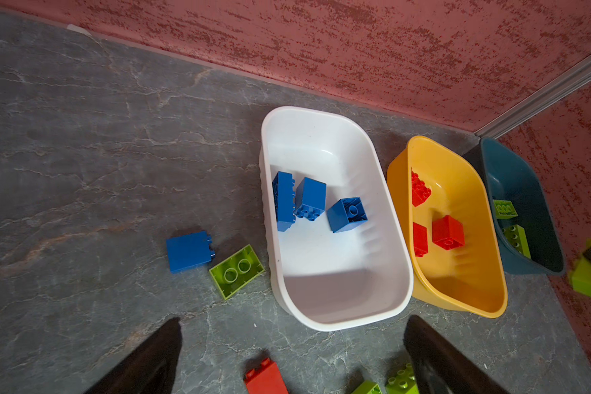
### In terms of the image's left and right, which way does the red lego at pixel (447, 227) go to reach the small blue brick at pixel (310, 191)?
left

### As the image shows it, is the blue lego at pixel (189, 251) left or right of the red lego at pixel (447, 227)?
left

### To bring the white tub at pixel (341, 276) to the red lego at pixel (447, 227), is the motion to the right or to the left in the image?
right

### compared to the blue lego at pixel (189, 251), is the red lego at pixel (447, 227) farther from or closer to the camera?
farther

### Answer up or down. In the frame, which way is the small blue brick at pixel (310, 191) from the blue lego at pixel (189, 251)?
up

